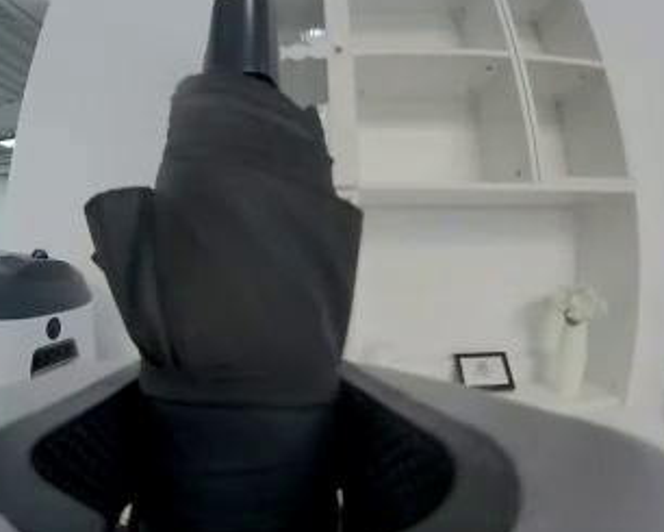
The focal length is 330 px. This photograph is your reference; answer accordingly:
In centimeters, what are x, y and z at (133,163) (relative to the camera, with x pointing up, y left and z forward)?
(32.9, 65.7, 91.7)

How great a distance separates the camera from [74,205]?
929 millimetres

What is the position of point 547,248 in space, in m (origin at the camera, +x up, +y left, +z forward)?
(0.029, -0.641, 0.940)

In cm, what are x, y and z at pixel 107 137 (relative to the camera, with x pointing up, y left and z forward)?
(44.0, 78.8, 91.4)

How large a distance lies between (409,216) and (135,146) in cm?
91.0

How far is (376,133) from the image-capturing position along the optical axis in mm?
912

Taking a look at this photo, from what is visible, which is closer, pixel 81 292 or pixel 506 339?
pixel 81 292

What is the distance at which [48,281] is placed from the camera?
57.4cm

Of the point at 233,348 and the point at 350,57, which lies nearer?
the point at 233,348

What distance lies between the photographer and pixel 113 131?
0.912 m

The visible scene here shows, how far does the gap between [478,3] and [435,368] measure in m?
1.029

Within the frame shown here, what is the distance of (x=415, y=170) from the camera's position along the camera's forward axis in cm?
91.8

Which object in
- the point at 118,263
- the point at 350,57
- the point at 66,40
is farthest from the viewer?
the point at 66,40

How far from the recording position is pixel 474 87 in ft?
2.739

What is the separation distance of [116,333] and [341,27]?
3.744 feet

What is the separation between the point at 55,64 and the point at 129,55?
43.9cm

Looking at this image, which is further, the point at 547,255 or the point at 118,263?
the point at 547,255

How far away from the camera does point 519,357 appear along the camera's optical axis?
94.8 cm

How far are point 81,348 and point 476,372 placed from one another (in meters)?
1.041

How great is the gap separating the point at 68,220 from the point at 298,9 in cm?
105.8

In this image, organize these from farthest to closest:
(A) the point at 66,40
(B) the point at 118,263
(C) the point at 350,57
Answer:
(A) the point at 66,40 → (C) the point at 350,57 → (B) the point at 118,263

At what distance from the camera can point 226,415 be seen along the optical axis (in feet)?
0.273

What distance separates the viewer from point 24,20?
95.1 centimetres
